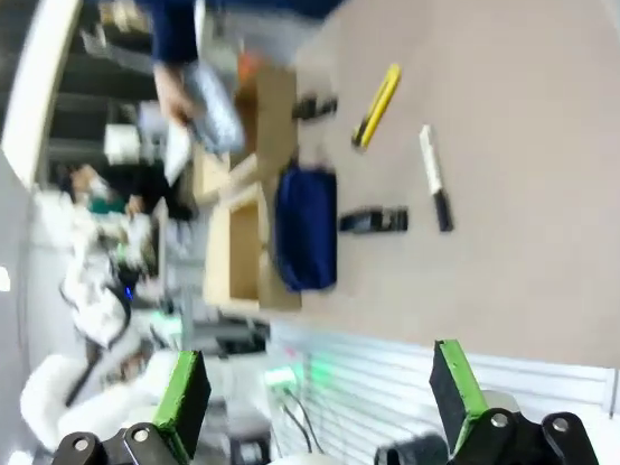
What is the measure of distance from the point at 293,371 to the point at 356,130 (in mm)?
691

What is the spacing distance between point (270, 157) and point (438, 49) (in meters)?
0.408

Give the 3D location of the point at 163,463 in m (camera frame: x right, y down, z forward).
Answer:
(-0.034, 0.053, 0.079)

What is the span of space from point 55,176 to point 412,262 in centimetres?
580.8

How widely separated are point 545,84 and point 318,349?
2.613 feet

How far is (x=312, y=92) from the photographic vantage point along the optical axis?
2.533ft

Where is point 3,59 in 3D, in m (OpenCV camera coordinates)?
(-3.845, -2.265, 3.774)

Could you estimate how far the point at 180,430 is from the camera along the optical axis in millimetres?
102

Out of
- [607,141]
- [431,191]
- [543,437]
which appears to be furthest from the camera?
[431,191]

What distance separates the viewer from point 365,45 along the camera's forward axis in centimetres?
62.2

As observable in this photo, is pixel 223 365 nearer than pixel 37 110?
Yes

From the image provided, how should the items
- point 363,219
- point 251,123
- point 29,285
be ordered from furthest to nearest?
point 29,285 > point 251,123 > point 363,219

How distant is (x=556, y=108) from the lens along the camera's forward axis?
1.094ft

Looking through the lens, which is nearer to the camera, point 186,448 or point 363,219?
point 186,448

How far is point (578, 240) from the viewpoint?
31.4 cm

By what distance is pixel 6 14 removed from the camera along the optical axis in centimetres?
357.0

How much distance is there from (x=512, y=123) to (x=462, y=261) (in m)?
0.162

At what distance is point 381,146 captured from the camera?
1.896 ft

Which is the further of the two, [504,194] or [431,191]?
[431,191]

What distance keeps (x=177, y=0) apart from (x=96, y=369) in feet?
3.186

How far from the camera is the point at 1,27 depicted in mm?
3599

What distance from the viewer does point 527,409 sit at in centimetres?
45.0

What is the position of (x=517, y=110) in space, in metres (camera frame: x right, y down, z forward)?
(0.217, -0.129, 0.375)
